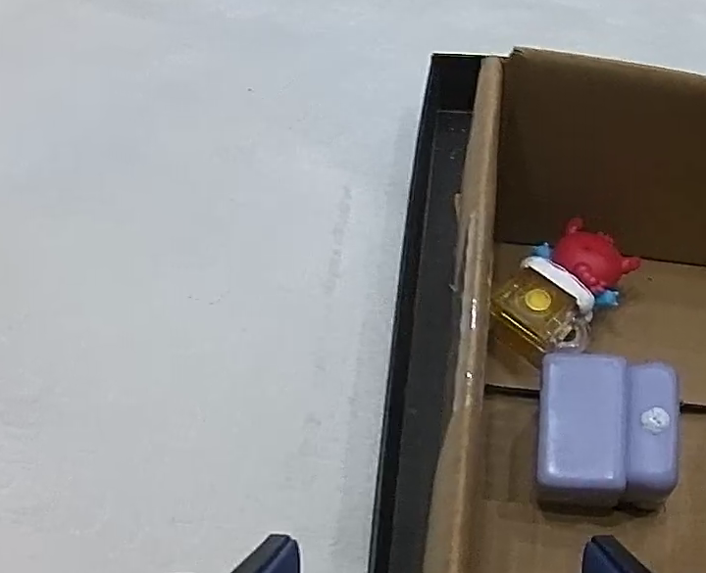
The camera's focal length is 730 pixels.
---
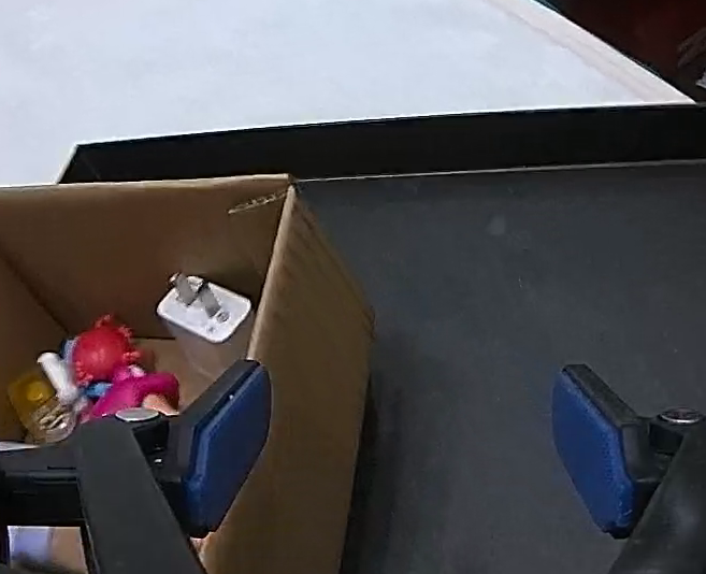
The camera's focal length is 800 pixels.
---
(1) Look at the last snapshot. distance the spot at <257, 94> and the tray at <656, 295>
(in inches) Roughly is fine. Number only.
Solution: 9
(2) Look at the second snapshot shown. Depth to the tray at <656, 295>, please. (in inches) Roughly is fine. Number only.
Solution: 11
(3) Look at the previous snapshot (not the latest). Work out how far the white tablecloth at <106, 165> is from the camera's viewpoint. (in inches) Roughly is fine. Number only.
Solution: 13
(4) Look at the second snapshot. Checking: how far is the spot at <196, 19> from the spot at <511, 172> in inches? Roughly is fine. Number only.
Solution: 10
